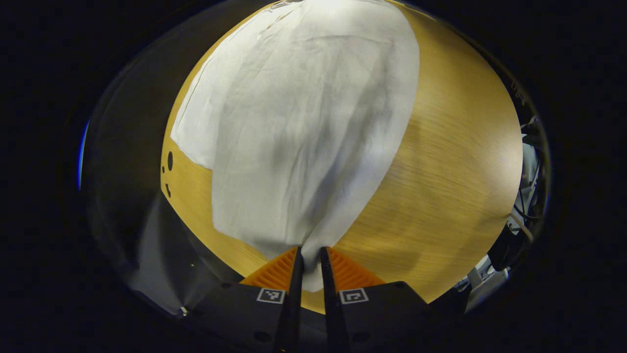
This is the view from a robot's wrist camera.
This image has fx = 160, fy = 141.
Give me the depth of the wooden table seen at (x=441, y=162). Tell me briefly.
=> Roughly 10.0 cm.
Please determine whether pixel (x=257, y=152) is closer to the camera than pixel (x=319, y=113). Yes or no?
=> No.
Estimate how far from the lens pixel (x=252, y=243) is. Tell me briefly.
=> Estimated at 16.2 cm.
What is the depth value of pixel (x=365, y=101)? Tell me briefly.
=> Looks like 11.5 cm.
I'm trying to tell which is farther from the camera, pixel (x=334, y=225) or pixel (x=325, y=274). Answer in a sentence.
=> Pixel (x=334, y=225) lies farther out.
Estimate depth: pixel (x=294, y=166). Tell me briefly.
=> Close to 13.9 cm.
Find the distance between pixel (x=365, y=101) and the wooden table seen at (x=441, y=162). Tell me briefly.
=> Around 8.7 cm.
